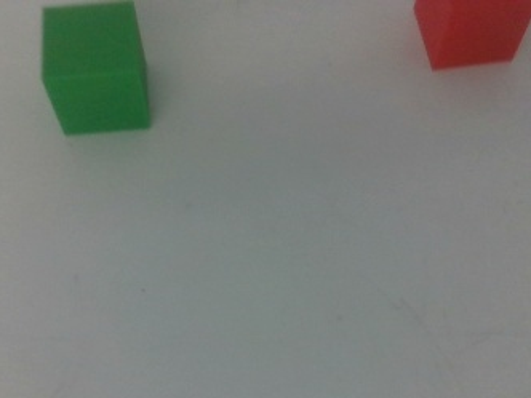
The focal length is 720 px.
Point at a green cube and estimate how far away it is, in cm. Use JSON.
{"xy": [96, 64], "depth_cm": 38.8}
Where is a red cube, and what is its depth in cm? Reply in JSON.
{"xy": [474, 29], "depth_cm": 41.2}
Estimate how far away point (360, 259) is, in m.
0.39
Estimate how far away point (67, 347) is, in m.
0.38
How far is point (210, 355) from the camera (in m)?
0.37
